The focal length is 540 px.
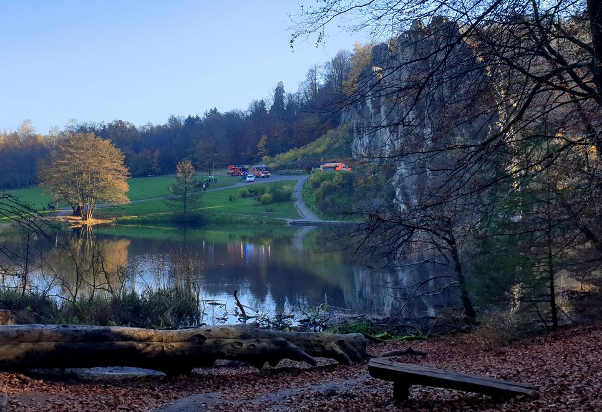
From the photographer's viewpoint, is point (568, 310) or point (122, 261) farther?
point (122, 261)

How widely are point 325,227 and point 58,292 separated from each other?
2493 centimetres

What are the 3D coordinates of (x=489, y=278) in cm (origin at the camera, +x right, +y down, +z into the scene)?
(344, 132, 991)

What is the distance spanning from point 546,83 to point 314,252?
64.5 feet

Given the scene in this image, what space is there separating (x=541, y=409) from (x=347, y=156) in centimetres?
5140

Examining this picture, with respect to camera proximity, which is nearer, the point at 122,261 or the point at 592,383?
the point at 592,383

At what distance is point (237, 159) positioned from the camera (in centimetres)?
7264

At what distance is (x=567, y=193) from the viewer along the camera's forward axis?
30.9 ft

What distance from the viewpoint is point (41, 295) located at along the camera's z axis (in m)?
13.0

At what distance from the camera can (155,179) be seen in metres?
62.9

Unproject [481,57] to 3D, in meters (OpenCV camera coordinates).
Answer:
(1.96, -1.61, 5.91)

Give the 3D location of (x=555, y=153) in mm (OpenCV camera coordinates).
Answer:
(2597, -541, 5548)

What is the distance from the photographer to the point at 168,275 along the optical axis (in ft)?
55.7

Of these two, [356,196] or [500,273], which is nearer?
[500,273]

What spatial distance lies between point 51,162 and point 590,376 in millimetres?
41936

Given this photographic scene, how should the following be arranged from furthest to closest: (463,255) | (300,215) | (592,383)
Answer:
(300,215), (463,255), (592,383)

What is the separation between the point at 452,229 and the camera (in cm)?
1125

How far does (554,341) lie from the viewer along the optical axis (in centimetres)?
799

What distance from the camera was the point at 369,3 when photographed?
214 inches

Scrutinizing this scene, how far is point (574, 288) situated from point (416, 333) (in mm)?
3422

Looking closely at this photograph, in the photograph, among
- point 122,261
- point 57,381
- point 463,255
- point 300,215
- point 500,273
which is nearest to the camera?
point 57,381

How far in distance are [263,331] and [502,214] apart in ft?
16.7

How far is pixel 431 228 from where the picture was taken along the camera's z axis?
1094 centimetres
